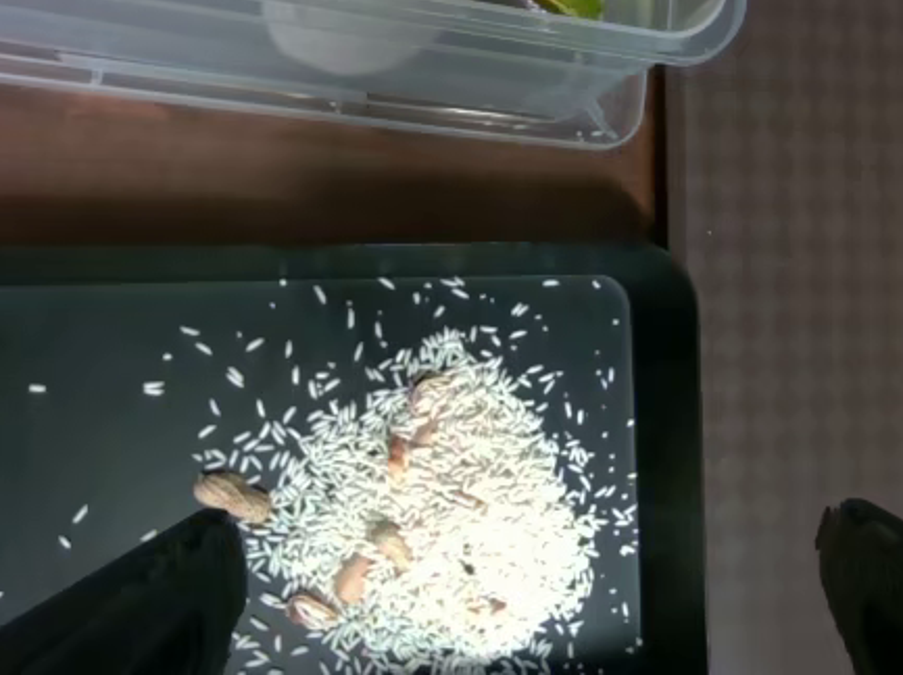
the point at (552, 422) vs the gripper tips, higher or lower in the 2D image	Higher.
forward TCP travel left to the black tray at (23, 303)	0.14m.
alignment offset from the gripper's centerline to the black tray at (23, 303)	0.17m left, 0.03m down.
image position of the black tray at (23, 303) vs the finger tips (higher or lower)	Higher.
